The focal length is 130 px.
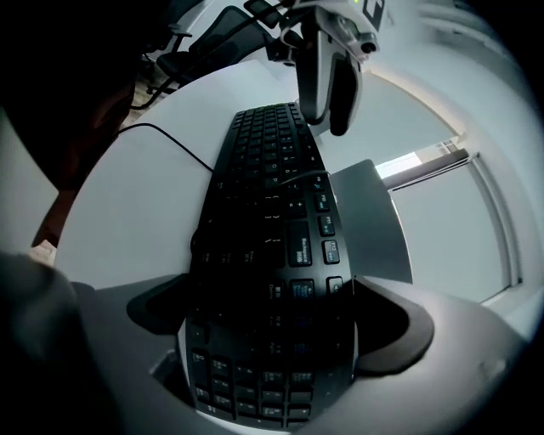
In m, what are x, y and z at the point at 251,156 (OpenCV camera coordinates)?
(-0.022, -0.066, 0.135)

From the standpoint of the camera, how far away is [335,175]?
1.723 feet

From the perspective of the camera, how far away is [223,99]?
175 mm

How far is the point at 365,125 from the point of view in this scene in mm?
660

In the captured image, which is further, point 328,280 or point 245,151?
point 245,151

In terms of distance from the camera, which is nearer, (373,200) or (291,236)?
(291,236)

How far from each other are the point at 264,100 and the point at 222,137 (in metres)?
0.29

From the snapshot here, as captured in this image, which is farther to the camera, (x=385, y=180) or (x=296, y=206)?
(x=385, y=180)

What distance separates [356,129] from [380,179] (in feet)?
1.94

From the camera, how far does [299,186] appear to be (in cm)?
11.6

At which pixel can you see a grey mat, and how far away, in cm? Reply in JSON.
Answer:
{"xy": [369, 221], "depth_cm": 37.8}

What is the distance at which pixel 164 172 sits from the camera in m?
0.09

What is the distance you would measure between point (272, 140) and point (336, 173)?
1.622ft

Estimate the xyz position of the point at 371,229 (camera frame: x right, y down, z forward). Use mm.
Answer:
(338, 47, 364)

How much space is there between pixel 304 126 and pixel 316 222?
0.414ft

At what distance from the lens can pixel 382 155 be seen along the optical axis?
55.0 cm

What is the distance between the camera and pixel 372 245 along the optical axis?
0.35 metres

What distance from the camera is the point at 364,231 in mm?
380

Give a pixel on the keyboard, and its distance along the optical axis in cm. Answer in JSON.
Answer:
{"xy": [272, 195], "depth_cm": 11.6}
